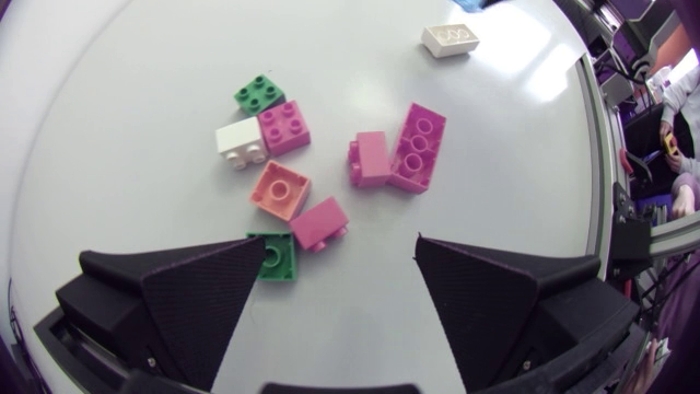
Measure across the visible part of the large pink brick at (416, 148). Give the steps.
Actual span ≈ 3.0 cm
Edge pixels: (398, 143), (436, 154)
Apparent span = √((436 - 398)² + (154 - 143)²) = 40 px
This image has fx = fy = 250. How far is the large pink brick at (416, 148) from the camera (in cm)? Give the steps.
Distance = focal length · actual span / apparent span = 250 · 3.0 / 40 = 18.8 cm
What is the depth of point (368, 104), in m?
0.205
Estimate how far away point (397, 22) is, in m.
0.241
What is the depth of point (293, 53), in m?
0.220
